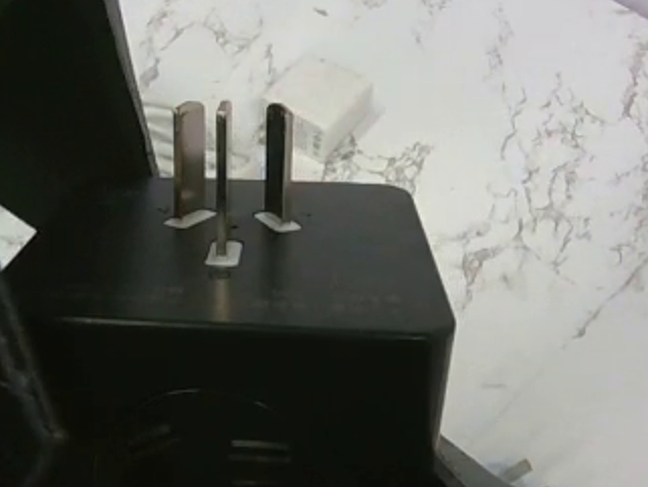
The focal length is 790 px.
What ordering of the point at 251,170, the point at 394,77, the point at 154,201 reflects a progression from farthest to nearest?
the point at 394,77, the point at 251,170, the point at 154,201

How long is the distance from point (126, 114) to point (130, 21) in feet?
1.593

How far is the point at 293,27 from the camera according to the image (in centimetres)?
60.9

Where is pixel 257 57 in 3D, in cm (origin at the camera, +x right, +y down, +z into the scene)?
(-4.9, -13.3, 58.6)

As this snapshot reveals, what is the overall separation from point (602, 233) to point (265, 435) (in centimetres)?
45.3

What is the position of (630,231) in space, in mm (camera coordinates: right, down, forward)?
(188, -6, 516)

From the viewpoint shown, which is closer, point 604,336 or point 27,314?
point 27,314

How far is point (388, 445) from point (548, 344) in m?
0.382

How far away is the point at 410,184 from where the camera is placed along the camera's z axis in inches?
20.67

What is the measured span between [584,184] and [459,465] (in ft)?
1.475

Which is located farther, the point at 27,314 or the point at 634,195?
the point at 634,195

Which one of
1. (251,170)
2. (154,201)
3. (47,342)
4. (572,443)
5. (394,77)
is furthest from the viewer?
(394,77)

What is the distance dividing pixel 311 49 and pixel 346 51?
0.025m

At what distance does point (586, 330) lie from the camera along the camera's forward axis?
469mm

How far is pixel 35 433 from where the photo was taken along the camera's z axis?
81 millimetres

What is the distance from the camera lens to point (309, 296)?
4.00 inches

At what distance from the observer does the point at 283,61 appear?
1.923ft

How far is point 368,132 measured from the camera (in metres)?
0.549

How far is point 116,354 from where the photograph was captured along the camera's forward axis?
3.68 inches

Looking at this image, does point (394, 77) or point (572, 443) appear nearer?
point (572, 443)

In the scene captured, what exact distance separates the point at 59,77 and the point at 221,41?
1.514 ft

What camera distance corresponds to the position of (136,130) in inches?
5.93

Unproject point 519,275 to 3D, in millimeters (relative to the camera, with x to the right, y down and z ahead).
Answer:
(116, 20, 488)
